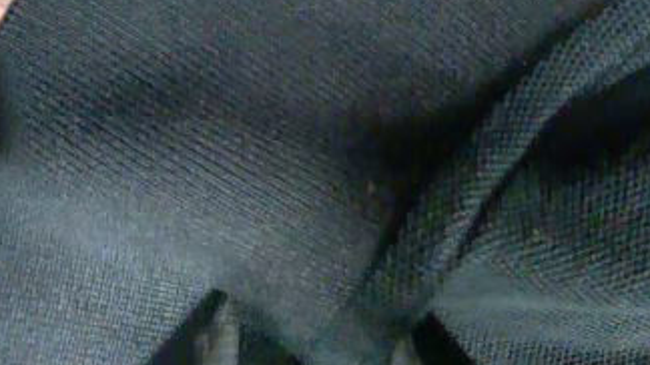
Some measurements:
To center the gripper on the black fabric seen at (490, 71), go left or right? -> The answer is right.
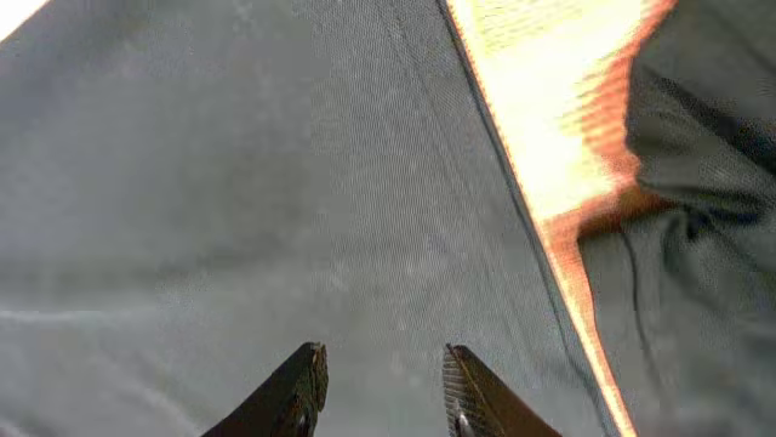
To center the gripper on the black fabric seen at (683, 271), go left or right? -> The answer is right.
